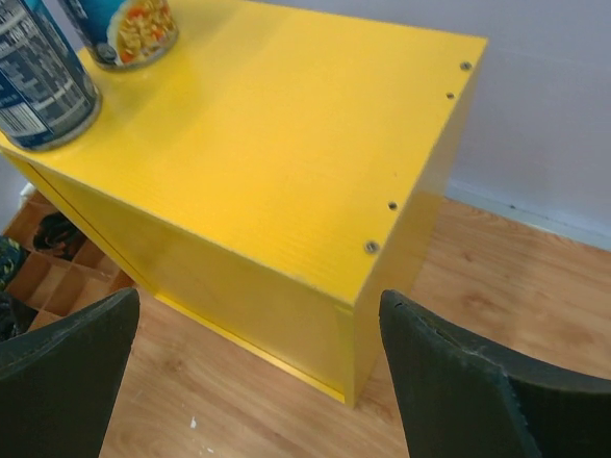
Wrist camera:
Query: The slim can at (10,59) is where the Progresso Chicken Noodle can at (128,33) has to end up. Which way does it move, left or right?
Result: left
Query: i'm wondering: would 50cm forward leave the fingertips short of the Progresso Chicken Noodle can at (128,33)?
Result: No.
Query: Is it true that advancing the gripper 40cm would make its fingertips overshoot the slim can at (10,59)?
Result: Yes.
